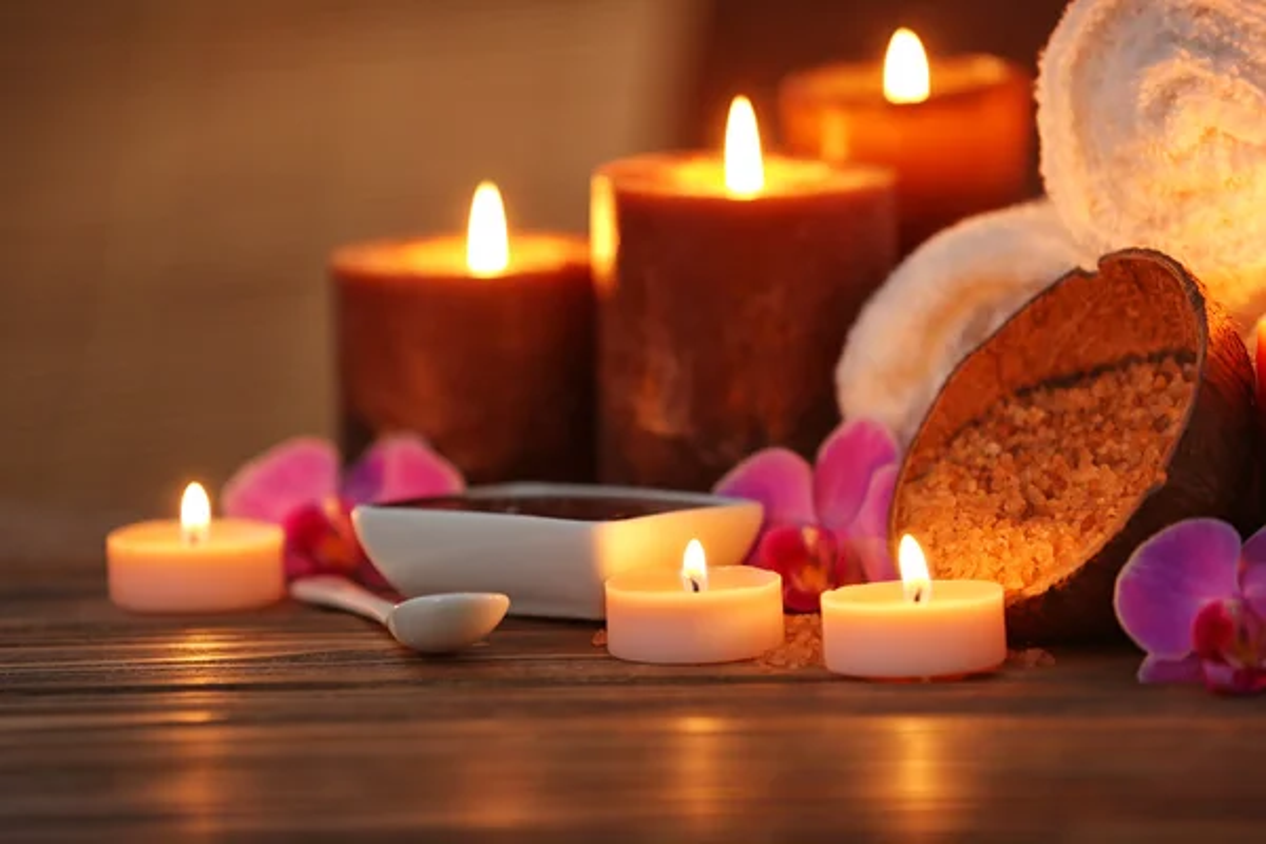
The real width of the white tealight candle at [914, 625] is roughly 3.7 centimetres.
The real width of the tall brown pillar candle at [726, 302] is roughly 6.5 centimetres.
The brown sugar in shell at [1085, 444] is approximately 8.1 centimetres in width.
